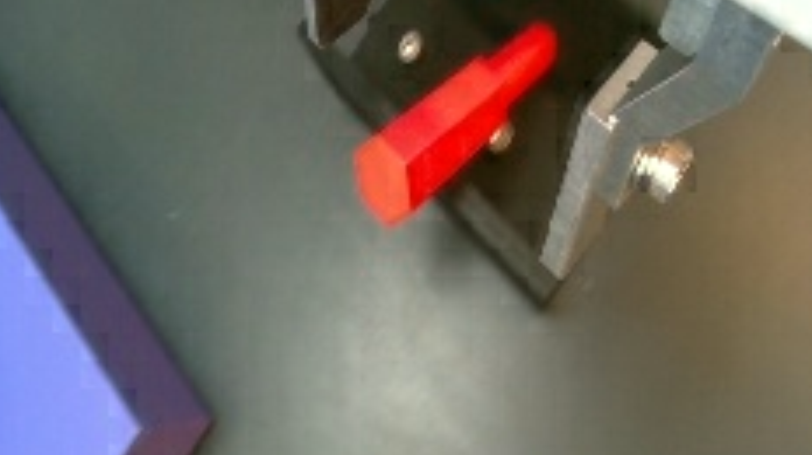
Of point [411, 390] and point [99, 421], point [99, 421] is higher.
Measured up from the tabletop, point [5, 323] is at 5.4 centimeters.
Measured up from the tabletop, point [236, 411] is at 0.0 centimeters.
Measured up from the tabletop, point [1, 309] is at 5.4 centimeters.
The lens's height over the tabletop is 23.2 centimeters.
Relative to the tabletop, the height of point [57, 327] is 5.4 centimeters.
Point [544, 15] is 2.3 centimeters above the tabletop.
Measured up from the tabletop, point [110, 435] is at 5.4 centimeters.
